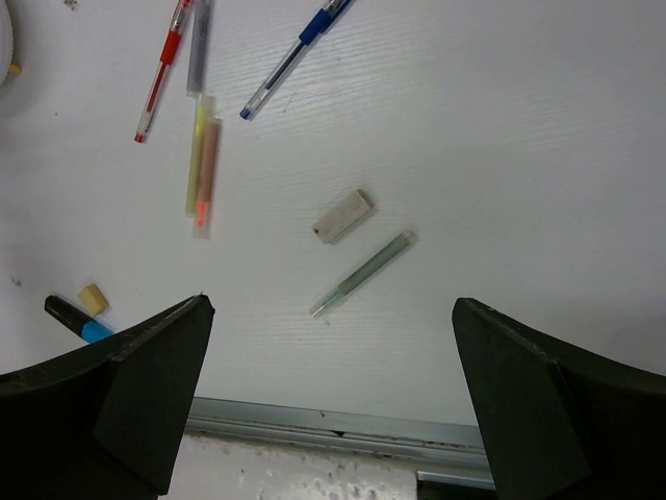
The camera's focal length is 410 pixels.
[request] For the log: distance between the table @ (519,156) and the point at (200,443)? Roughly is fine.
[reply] About 45cm, straight-line.
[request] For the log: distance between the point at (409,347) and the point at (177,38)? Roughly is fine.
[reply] About 35cm, straight-line.
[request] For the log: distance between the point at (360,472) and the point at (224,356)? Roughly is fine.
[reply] About 18cm, straight-line.
